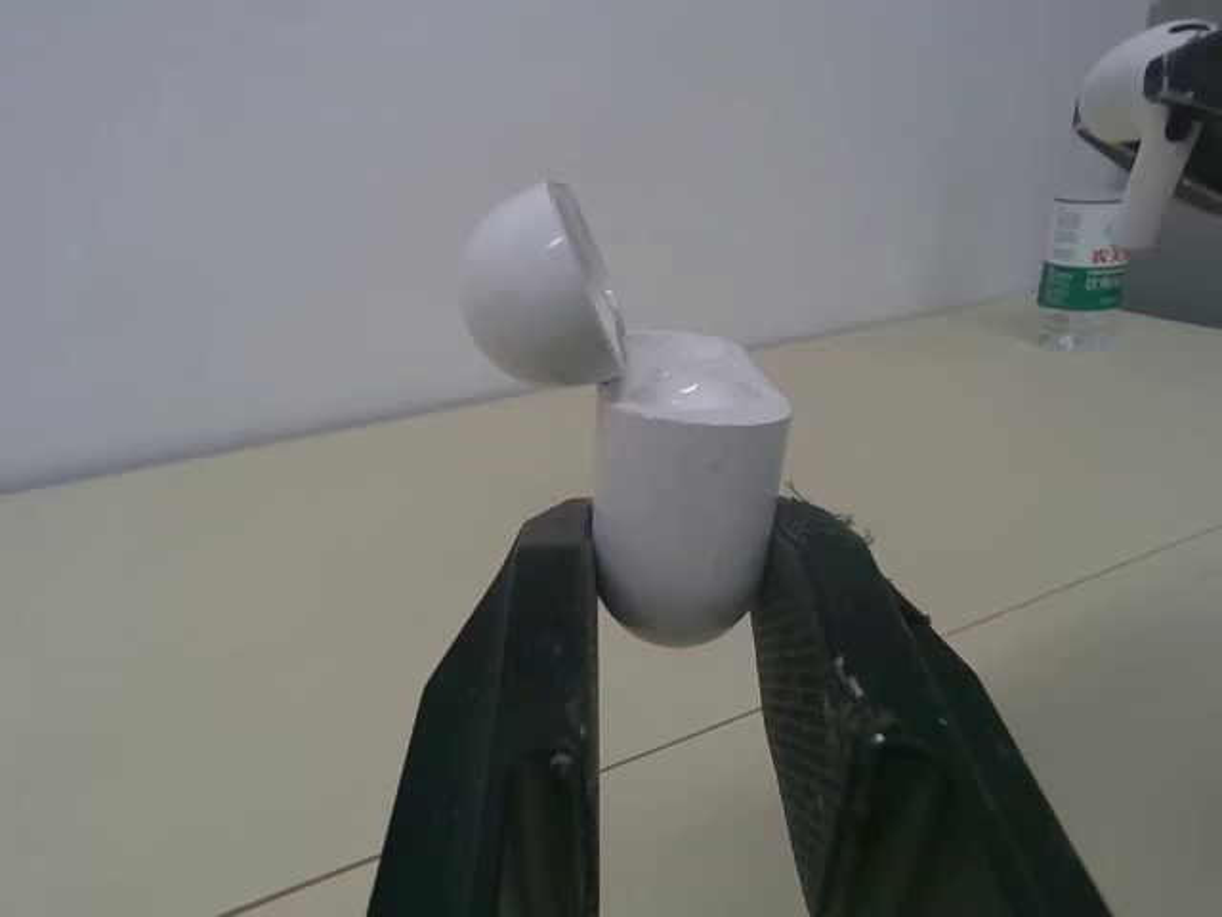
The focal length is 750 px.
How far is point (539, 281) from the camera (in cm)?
7.0
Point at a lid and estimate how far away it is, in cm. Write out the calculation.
Position in the image: (541, 314)
Edge pixels: (503, 204), (566, 384)
Span in the image = sqrt((566 - 503)^2 + (384 - 204)^2) = 191 px
True span: about 1.9 cm
Depth = focal length * true span / span in the image = 750 * 1.9 / 191 = 7.5 cm
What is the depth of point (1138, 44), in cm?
19.5
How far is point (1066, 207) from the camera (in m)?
0.60
